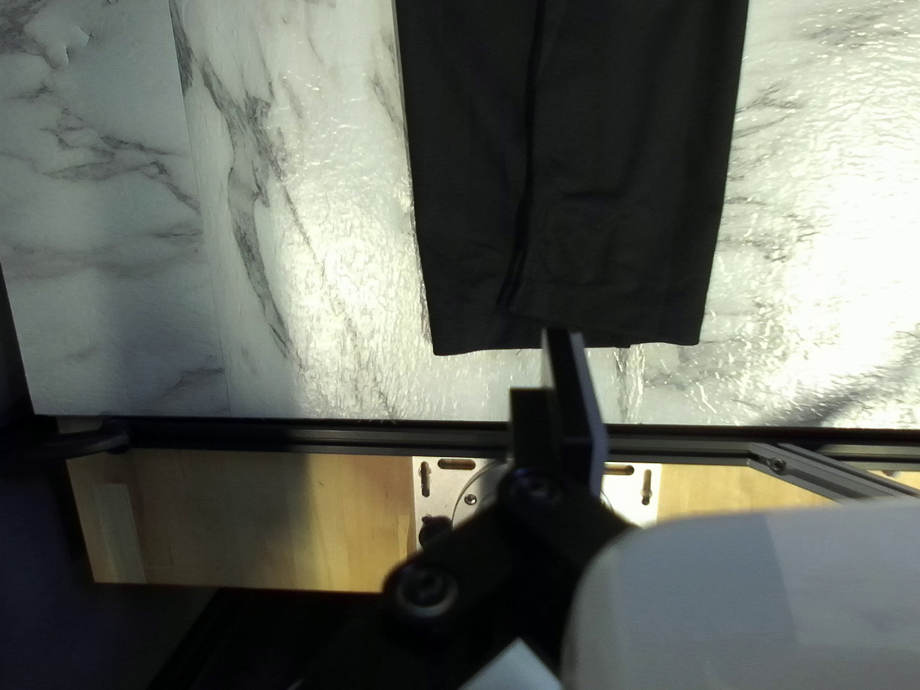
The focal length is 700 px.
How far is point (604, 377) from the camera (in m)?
0.500
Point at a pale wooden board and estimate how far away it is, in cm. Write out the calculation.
Pixel: (274, 520)
Endpoints: (80, 515), (410, 525)
Span in the image = sqrt((410 - 80)**2 + (525 - 515)**2) = 330 px
Physical span ~ 28.0 cm
Distance from the camera = focal length * physical span / span in the image = 700 * 28.0 / 330 = 59.4 cm
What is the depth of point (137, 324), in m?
0.516
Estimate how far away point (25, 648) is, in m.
0.579
